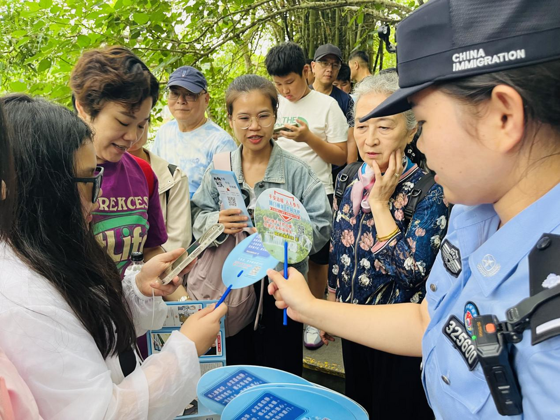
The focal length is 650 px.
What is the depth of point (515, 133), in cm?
98.3
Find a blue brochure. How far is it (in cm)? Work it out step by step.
Position in the image: (230, 191)
Edge pixels: (215, 169), (252, 226)
Size in pixels = sqrt((252 - 215)^2 + (226 - 169)^2) = 68 px
True size ≈ 18.8 cm
Depth = focal length * true size / size in pixels = 650 * 18.8 / 68 = 179.7 cm
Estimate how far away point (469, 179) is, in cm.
103.6
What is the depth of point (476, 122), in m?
1.00
